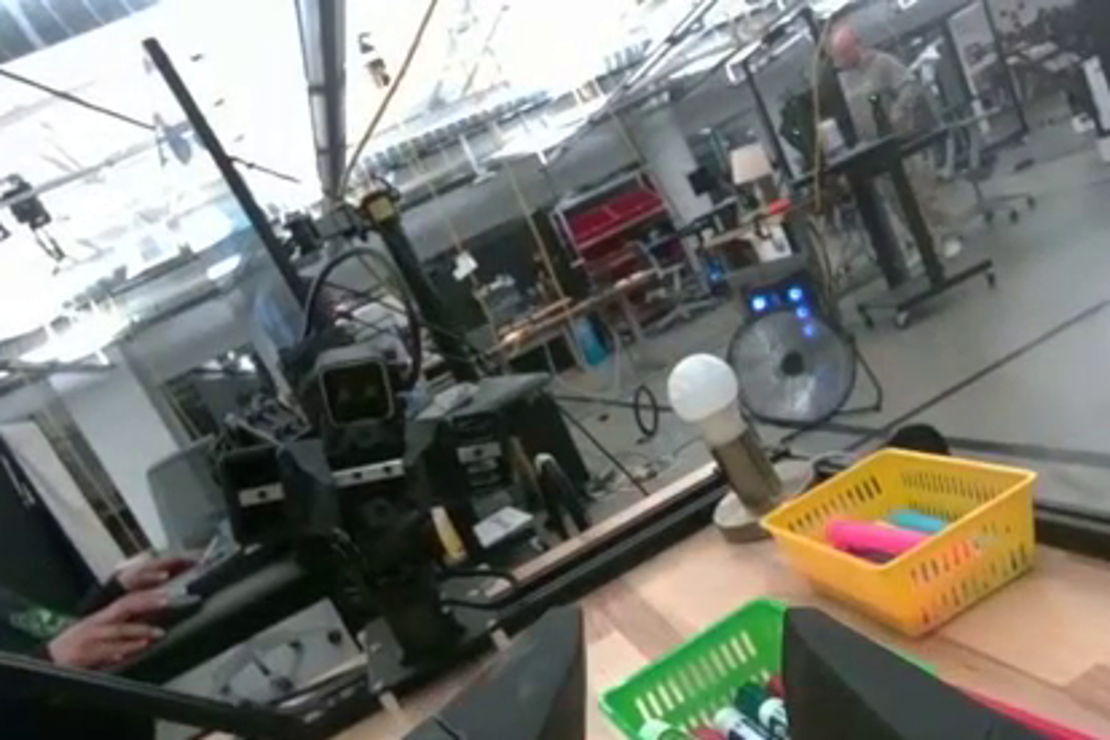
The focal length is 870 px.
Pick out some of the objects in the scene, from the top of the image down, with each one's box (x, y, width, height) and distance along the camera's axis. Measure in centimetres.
office chair: [949, 110, 89, 115], 467.0 cm
white lamp: [729, 142, 46, 46], 443.3 cm
black fan: [727, 257, 136, 169], 371.9 cm
white light bulb: [668, 354, 77, 91], 69.8 cm
white lamp: [668, 354, 118, 188], 69.8 cm
yellow plastic basket: [764, 450, 271, 185], 47.1 cm
pink eraser: [826, 520, 104, 38], 56.4 cm

